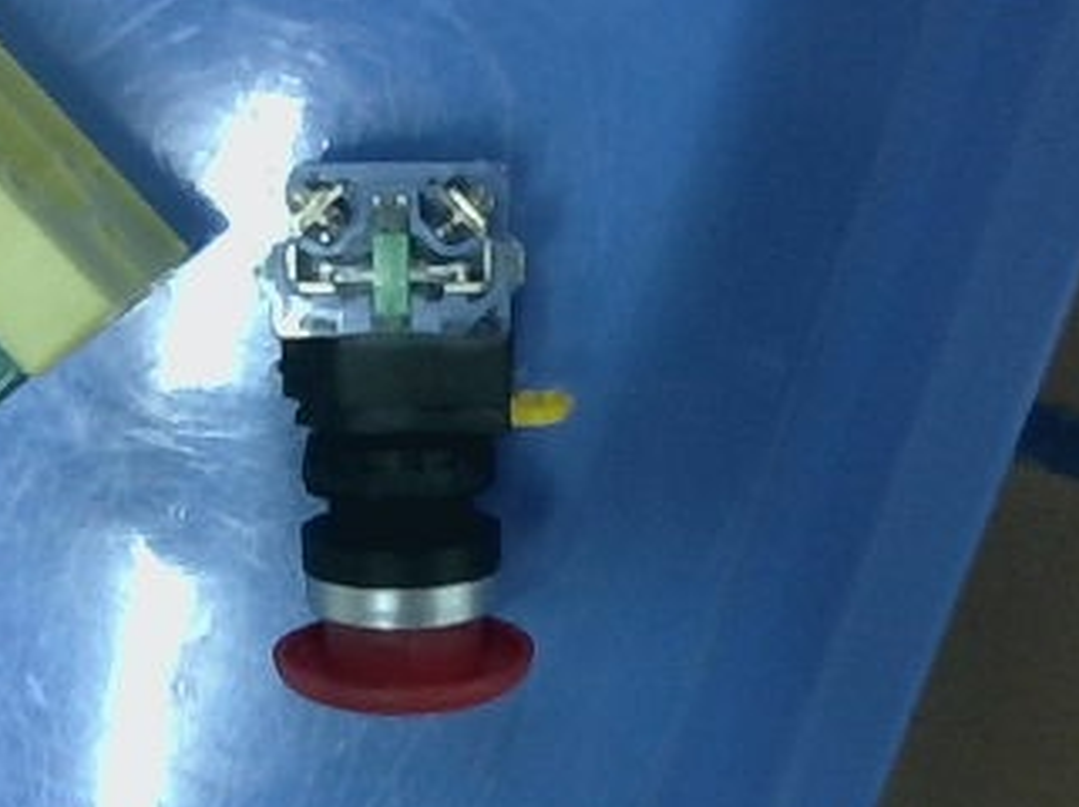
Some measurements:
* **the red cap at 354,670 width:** 12 mm.
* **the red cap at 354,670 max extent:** 36 mm.
